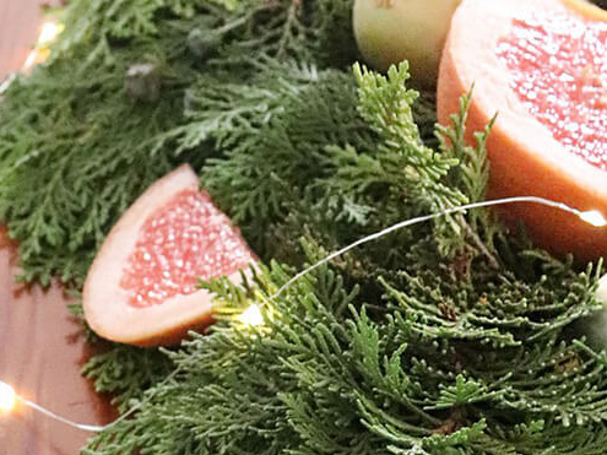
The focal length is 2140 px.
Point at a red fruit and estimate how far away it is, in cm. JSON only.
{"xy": [162, 265], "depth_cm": 73.8}
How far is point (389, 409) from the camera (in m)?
0.631
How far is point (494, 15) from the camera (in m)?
0.698
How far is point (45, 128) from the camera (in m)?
0.800
